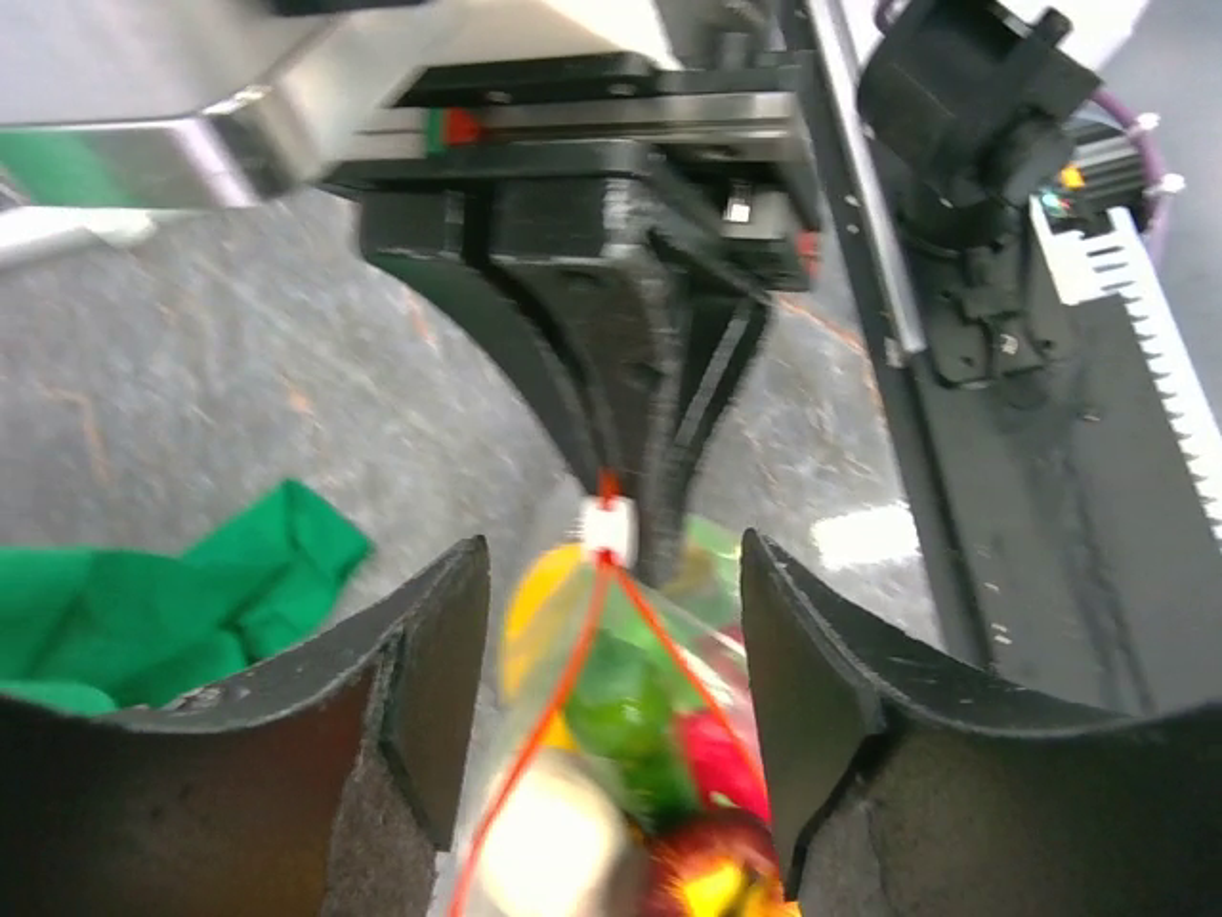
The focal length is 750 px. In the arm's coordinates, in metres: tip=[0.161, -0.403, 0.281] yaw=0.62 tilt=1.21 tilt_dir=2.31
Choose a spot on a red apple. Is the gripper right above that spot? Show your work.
Red apple: at (715, 868)
Going straight down, the gripper lands at: (668, 587)
Offset right in the image ≈ 0.001 m
Offset up in the image ≈ -0.074 m
Image right, in the arm's axes = (cos(yaw), sin(yaw)) = (cos(0.62), sin(0.62)) = (0.814, 0.581)
Image up, in the arm's axes = (-sin(yaw), cos(yaw)) = (-0.581, 0.814)
Move = offset right × image right + offset up × image up = 0.001 × (0.814, 0.581) + (-0.074) × (-0.581, 0.814) = (0.044, -0.060) m
Goal = tip + move = (0.161, -0.403) + (0.044, -0.060) = (0.205, -0.463) m
Distance to move = √(0.044² + (-0.060)²) = 0.074 m
Lined up (within 0.02 m)? 0.074 ≥ 0.02, so no
